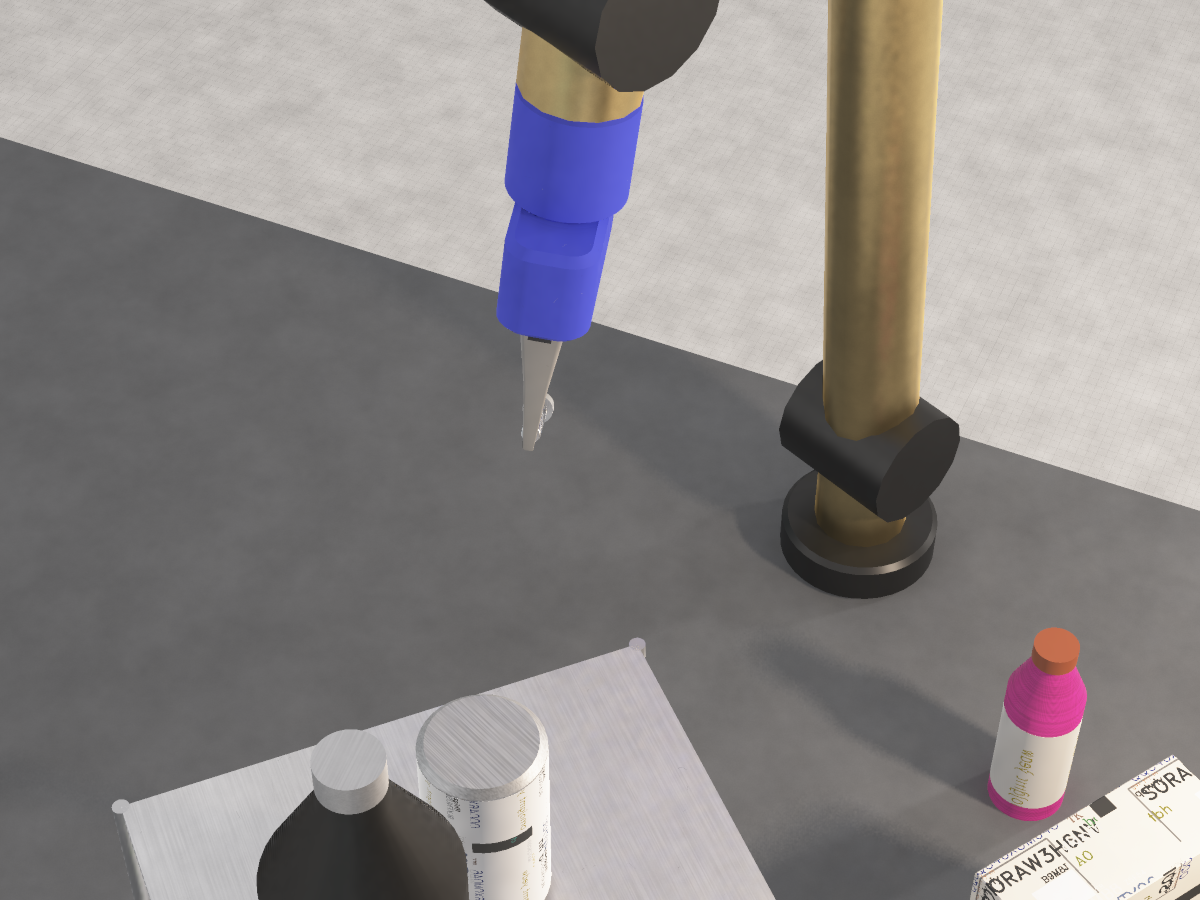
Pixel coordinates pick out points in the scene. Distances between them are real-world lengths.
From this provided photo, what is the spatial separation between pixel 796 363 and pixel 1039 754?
1608 millimetres

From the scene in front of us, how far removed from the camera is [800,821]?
166.0 cm

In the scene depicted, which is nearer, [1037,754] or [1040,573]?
[1037,754]

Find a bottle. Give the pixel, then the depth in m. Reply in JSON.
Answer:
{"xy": [1038, 729], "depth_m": 1.588}

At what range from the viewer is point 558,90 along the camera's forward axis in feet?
4.093

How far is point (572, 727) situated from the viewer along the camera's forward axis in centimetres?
134.3

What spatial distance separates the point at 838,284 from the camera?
160.8cm

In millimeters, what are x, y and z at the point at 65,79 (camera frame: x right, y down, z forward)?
(-811, -562, 3615)

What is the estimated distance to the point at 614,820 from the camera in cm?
129.8

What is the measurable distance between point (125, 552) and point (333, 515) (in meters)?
0.162

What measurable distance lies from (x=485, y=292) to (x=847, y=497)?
0.434m

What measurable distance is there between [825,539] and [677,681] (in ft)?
0.528

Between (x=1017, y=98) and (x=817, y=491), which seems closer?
(x=817, y=491)

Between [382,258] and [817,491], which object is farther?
[382,258]

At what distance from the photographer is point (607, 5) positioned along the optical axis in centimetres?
117.9

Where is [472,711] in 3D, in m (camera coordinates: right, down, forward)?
(-0.064, 0.131, 1.196)

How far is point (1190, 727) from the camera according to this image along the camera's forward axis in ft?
5.637

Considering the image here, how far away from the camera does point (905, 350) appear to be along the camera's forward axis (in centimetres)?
164.7
